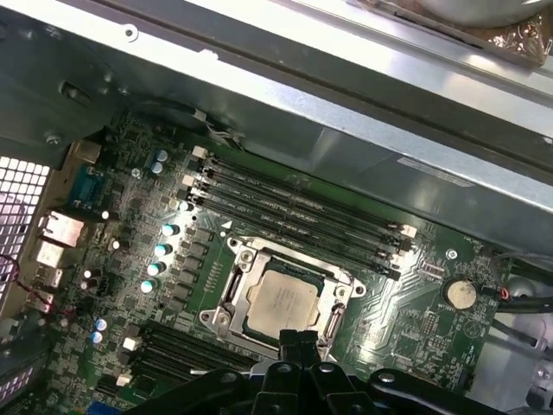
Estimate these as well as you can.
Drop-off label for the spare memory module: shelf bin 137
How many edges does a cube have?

Twelve edges.

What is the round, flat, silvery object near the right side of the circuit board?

A coin cell battery.

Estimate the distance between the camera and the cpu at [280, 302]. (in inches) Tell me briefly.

It's roughly 9.2 inches from the lens.

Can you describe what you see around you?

I'm looking down into an open computer case with metal walls and a large motherboard inside. A processor sits in its socket near the middle, with long memory slots on either side of it. The dark tip of a gripper reaches in from the bottom of the view.

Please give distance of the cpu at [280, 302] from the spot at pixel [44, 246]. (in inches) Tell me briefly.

Just about 6.1 inches.

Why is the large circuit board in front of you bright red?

It isn't red; it's green.

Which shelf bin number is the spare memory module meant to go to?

The spare memory module goes to shelf bin 137.

